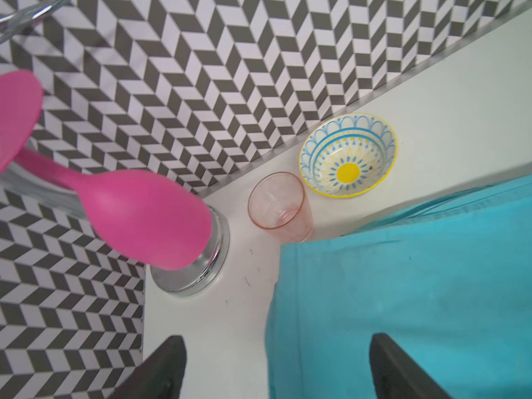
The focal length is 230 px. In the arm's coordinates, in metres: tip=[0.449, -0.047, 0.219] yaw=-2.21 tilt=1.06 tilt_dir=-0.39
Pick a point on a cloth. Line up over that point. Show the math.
Cloth: at (459, 275)
Spot straight below the gripper: (336, 345)
Error right in the picture ≈ 0.133 m
Error up in the picture ≈ 0.057 m
Picture right, in the arm's axes = (cos(yaw), sin(yaw)) = (cos(-2.21), sin(-2.21)) = (-0.597, -0.803)
Picture up, in the arm's axes = (-sin(yaw), cos(yaw)) = (0.803, -0.597)
Move = error right · picture right + error up · picture up = 0.133 · (-0.597, -0.803) + 0.057 · (0.803, -0.597) = (-0.034, -0.141) m
Goal = tip + move = (0.449, -0.047) + (-0.034, -0.141) = (0.415, -0.188) m
Length of the move = √((-0.034)² + (-0.141)²) = 0.145 m
Lined up before moving (within 0.02 m)? 0.145 ≥ 0.02, so no
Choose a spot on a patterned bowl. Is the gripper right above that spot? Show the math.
Patterned bowl: at (349, 149)
Spot straight below the gripper: (336, 345)
Error right in the picture ≈ 0.061 m
Error up in the picture ≈ 0.235 m
Picture right, in the arm's axes = (cos(yaw), sin(yaw)) = (cos(-2.21), sin(-2.21)) = (-0.597, -0.803)
Picture up, in the arm's axes = (-sin(yaw), cos(yaw)) = (0.803, -0.597)
Move = error right · picture right + error up · picture up = 0.061 · (-0.597, -0.803) + 0.235 · (0.803, -0.597) = (0.152, -0.189) m
Goal = tip + move = (0.449, -0.047) + (0.152, -0.189) = (0.601, -0.236) m
Length of the move = √(0.152² + (-0.189)²) = 0.243 m
Lined up (within 0.02 m)? 0.243 ≥ 0.02, so no
